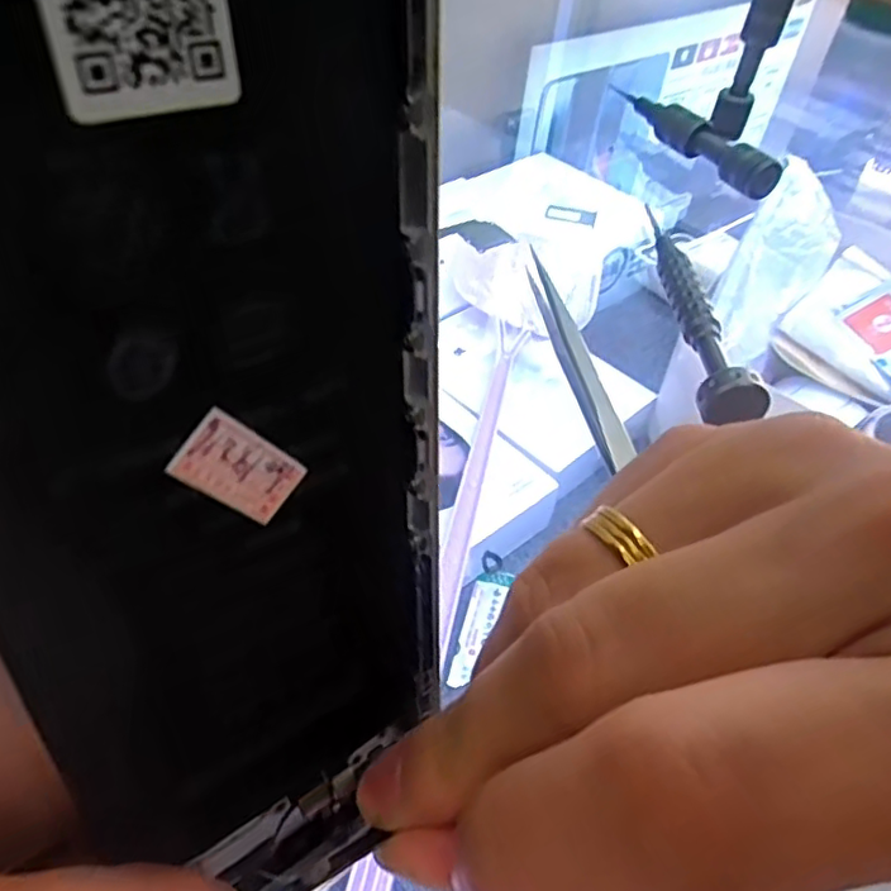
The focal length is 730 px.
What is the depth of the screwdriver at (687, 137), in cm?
33.7
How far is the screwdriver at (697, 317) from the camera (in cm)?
23.9
